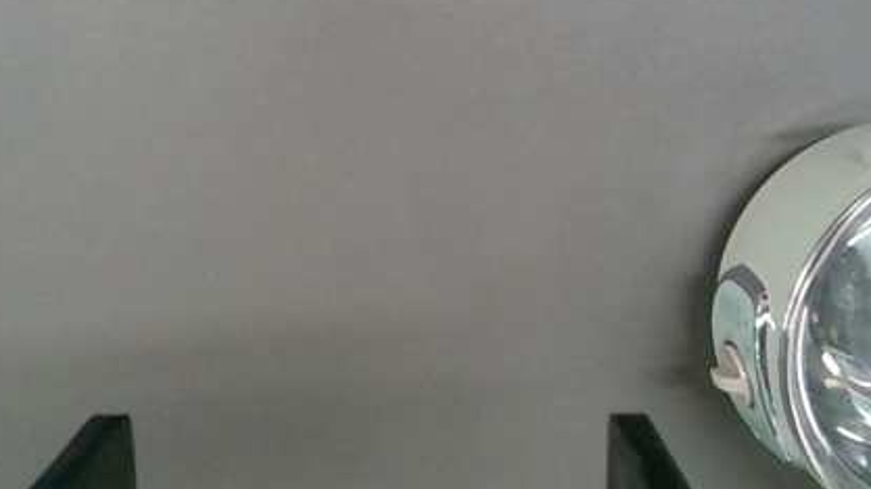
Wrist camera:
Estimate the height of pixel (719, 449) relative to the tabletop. It's 0.0 centimeters up.
